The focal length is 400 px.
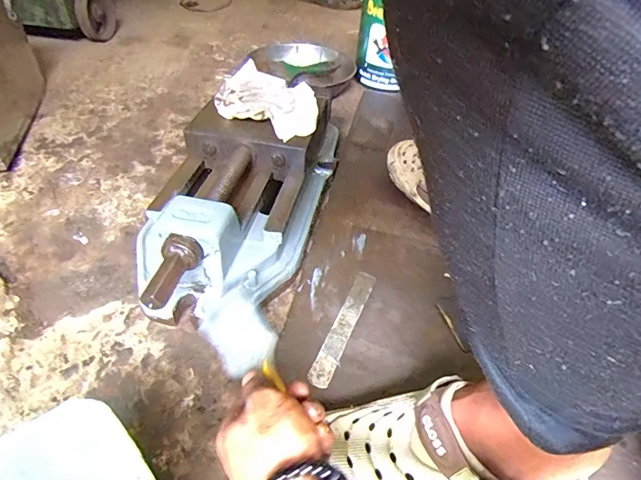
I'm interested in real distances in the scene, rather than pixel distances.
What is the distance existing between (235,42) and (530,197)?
1.169 meters

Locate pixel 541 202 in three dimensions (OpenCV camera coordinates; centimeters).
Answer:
(11.5, -1.9, 20.7)

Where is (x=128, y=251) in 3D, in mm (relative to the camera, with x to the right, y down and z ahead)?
(-272, 16, 558)

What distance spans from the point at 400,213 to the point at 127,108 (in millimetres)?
659

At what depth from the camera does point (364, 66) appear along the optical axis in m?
0.928

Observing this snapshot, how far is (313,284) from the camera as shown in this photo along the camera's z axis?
1.665 ft

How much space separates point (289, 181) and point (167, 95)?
0.540 meters

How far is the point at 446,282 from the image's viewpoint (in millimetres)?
528

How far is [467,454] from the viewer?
289 millimetres

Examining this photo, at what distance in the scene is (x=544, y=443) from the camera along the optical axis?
237 millimetres

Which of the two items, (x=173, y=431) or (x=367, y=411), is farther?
(x=173, y=431)

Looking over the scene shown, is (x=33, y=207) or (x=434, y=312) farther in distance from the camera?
(x=33, y=207)

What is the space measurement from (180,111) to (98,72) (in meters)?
0.338

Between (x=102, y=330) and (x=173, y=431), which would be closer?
(x=173, y=431)

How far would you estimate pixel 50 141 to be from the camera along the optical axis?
30.47 inches

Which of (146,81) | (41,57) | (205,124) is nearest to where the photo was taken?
(205,124)

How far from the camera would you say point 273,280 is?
1.582 ft

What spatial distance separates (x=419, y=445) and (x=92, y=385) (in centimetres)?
33.9

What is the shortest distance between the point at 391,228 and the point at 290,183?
0.168 metres

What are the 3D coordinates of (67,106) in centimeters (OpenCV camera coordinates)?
(-57.2, -30.2, 89.3)

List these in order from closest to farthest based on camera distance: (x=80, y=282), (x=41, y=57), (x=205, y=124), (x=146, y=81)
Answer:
(x=80, y=282) < (x=205, y=124) < (x=146, y=81) < (x=41, y=57)

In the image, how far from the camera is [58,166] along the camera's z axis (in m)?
0.714

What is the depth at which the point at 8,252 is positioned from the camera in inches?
21.73
